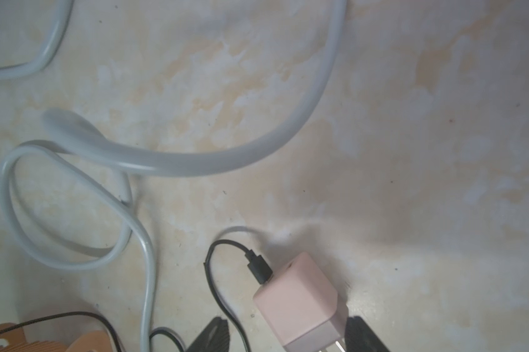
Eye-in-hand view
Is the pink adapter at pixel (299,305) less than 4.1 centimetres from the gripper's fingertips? Yes.
